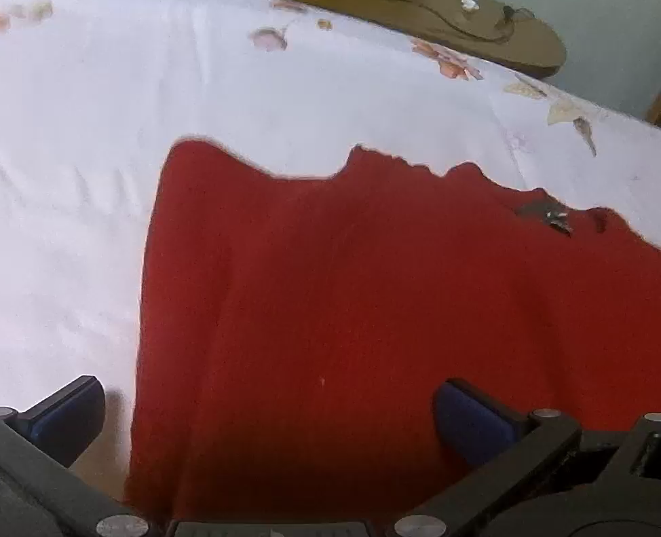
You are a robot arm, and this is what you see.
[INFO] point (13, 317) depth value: 15.6 cm
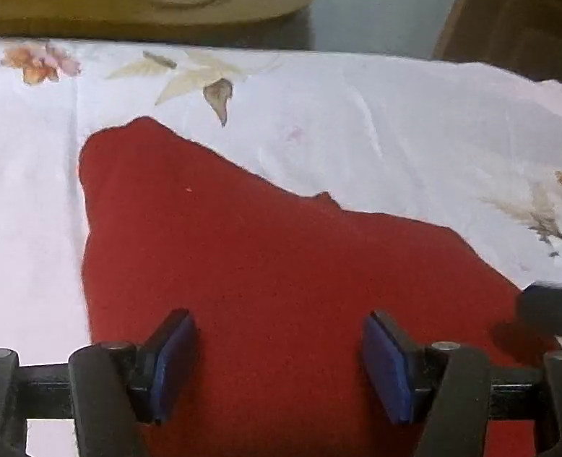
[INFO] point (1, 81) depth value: 36.2 cm
